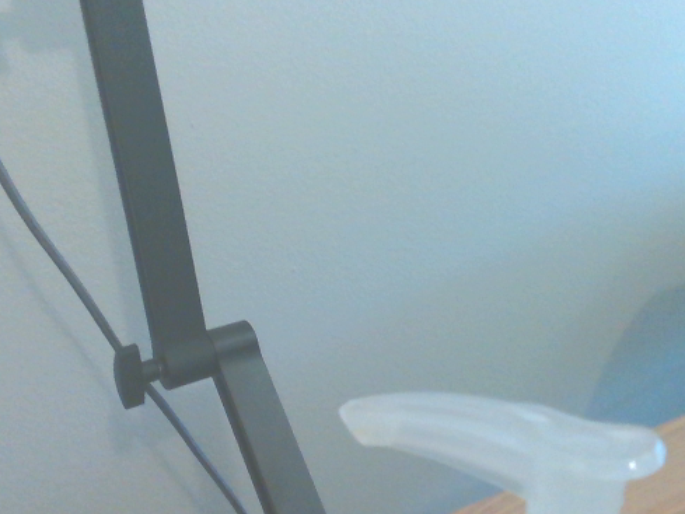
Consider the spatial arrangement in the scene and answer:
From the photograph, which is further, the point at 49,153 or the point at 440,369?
the point at 440,369

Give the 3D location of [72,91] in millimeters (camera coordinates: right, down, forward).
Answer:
(-174, -106, 555)

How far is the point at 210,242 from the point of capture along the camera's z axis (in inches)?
25.33

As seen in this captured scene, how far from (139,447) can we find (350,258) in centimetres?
23.2

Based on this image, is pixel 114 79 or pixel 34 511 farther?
pixel 34 511

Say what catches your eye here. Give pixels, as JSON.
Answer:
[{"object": "clear pump nozzle", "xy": [514, 447]}]

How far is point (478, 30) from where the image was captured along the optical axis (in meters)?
0.682

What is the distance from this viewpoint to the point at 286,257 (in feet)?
2.232

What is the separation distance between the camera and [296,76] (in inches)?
24.54

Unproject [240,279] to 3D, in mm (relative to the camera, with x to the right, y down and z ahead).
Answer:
(-81, 18, 668)

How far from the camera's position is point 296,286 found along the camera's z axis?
2.282 feet

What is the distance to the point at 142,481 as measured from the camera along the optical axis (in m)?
0.702

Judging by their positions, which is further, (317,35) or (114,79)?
(317,35)

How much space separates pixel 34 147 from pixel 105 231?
7.6cm

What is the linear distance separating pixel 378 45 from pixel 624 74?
0.262 metres

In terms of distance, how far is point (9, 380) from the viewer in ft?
2.015

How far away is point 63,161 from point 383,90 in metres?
0.244

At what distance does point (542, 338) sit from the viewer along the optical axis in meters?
0.866
